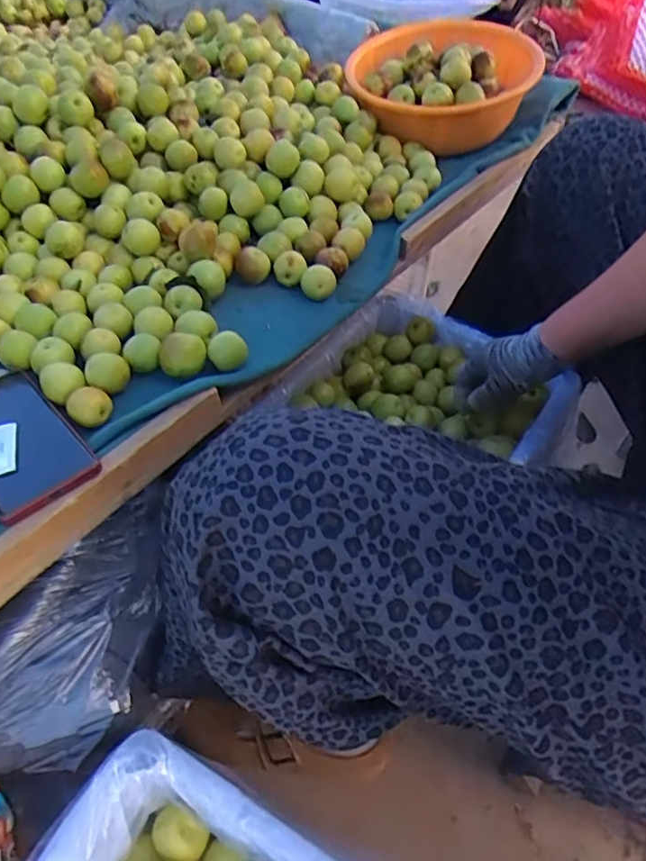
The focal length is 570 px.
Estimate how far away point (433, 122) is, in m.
0.778
